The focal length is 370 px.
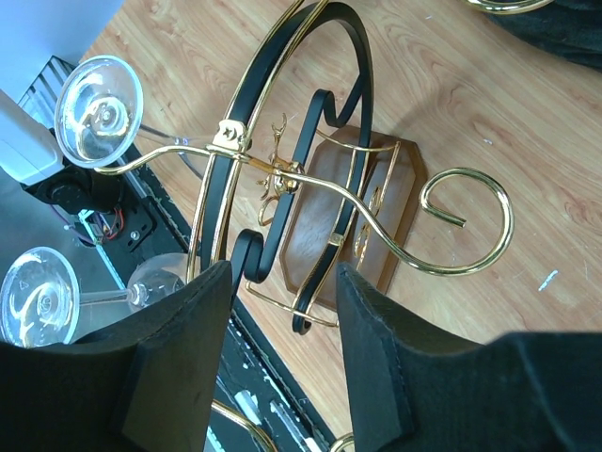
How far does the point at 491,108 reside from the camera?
1.300ft

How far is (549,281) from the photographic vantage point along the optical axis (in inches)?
14.36

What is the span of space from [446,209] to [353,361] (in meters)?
0.338

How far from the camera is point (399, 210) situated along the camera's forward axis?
0.413 meters

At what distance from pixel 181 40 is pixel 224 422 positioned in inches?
22.04

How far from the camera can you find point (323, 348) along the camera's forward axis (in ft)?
1.458

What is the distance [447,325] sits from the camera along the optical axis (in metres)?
0.396

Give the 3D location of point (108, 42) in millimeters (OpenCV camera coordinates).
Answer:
(-325, -309, 620)

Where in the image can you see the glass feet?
(98, 111)

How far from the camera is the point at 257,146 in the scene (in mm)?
505

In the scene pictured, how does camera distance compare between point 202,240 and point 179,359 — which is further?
point 202,240

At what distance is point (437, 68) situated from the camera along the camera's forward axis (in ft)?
1.378

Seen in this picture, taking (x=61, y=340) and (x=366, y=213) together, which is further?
(x=61, y=340)

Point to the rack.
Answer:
(350, 188)

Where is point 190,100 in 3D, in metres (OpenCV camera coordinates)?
(-0.161, -0.185, 0.547)

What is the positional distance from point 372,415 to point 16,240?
79.6 centimetres

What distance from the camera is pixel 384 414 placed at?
0.070m

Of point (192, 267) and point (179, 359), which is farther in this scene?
point (192, 267)

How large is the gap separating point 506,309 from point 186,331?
1.253 ft
